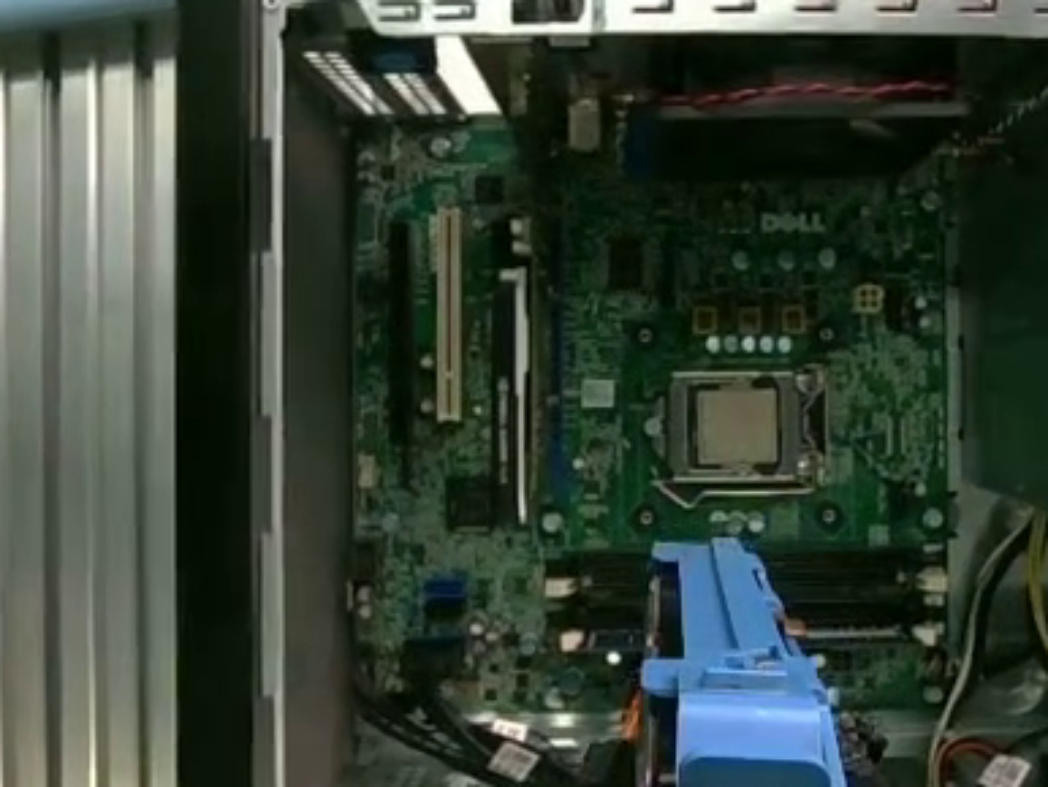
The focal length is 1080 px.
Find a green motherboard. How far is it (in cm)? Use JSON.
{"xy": [614, 359], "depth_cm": 44.2}
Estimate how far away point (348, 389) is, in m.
0.44
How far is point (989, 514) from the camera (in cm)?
45.3
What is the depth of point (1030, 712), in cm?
44.3
